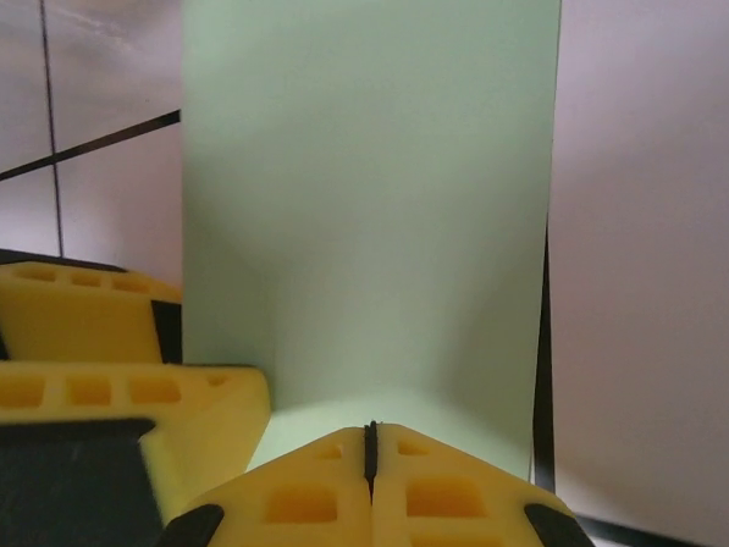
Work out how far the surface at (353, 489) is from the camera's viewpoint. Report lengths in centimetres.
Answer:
6.7
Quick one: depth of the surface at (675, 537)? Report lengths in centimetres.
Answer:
8.2
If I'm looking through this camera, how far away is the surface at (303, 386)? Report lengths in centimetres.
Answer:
12.6
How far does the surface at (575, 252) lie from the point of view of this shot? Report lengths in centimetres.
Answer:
8.9
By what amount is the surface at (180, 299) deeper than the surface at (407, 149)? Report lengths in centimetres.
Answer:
3.6
